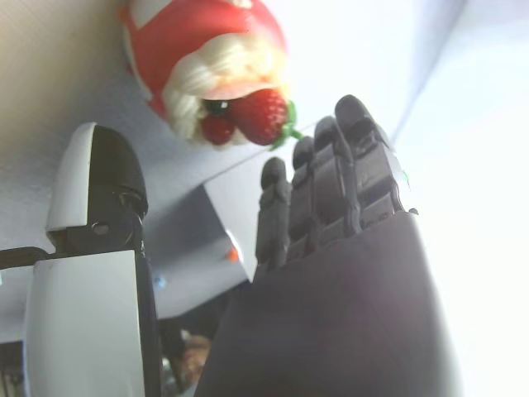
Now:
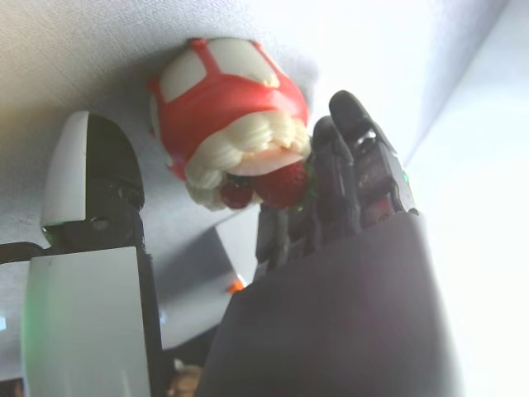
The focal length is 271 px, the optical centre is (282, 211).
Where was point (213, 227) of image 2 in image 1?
[202, 184]
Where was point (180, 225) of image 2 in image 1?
[166, 181]
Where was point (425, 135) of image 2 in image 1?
[420, 89]
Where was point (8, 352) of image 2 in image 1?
[7, 315]
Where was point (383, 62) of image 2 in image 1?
out of view
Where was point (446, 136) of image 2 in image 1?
[442, 89]
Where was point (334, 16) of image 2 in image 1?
out of view
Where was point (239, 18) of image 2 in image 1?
out of view
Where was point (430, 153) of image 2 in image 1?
[425, 109]
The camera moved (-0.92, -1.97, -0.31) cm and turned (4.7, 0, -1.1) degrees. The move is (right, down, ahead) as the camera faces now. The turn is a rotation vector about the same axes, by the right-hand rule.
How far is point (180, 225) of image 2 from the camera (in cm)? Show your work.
In image 1: (166, 181)
Lens distortion: small
With the camera's turn undone = (166, 181) rotated by (-4.7, 0, 1.1) degrees = (167, 201)
Disparity in y = 201 - 225 = -24 px
Pixels from centre = 201 - 211 = -10 px
Depth = (focal length * move down - pixels from centre * move ahead) / disparity = (271 * (-1.97) - (-10) * (-0.31)) / (-24) = (-533.87 - 3.1) / (-24) = -536.97 / (-24) = 22.4 cm
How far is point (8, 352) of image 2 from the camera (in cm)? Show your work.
In image 1: (7, 315)
Lens distortion: too large to triangulate
Estimated depth ~ 27.2 cm
